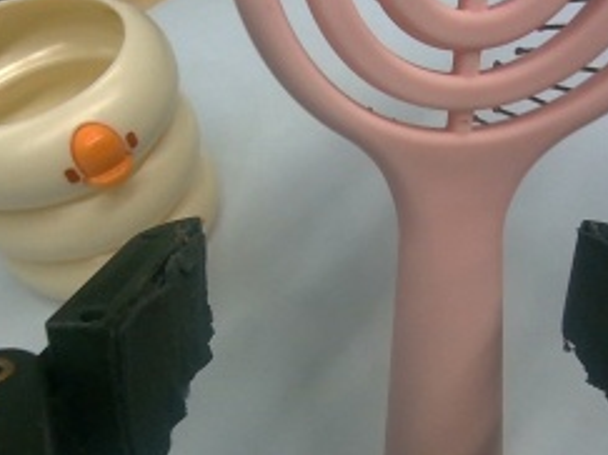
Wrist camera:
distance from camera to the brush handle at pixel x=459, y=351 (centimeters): 10.9
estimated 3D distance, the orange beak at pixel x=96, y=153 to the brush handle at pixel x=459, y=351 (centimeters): 13.2
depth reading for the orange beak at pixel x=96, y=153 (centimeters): 18.1
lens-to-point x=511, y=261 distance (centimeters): 23.8
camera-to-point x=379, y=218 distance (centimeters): 26.1
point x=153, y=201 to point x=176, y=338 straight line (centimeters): 14.0
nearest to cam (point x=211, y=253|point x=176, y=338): point x=176, y=338
